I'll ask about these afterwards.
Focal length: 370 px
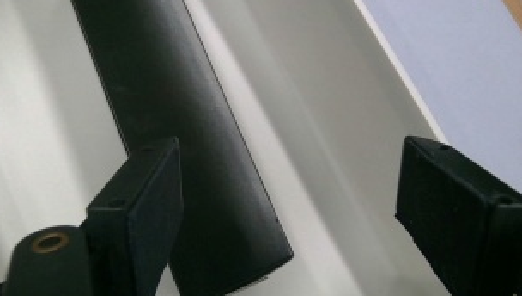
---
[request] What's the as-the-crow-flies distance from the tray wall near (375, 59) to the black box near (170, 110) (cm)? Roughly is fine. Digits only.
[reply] 10
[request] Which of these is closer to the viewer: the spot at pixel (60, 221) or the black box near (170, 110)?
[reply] black box near (170, 110)
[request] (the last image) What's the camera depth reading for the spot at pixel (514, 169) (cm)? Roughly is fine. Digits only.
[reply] 29
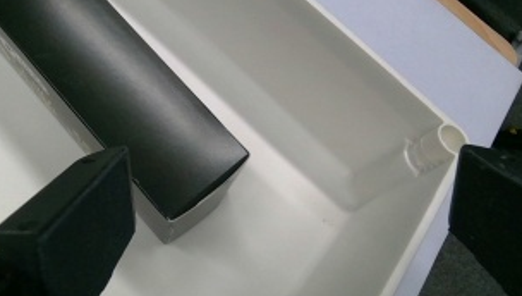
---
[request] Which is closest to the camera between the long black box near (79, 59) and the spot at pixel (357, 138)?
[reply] long black box near (79, 59)
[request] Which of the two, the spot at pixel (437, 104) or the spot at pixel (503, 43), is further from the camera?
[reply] spot at pixel (503, 43)
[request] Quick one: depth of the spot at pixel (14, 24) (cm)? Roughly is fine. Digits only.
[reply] 17
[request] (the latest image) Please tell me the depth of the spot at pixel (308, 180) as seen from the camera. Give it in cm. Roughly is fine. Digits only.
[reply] 24
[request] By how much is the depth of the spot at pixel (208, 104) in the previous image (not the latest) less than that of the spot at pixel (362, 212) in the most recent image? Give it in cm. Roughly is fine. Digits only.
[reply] 7
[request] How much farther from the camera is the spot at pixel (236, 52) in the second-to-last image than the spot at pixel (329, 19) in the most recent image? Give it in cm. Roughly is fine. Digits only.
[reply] 5
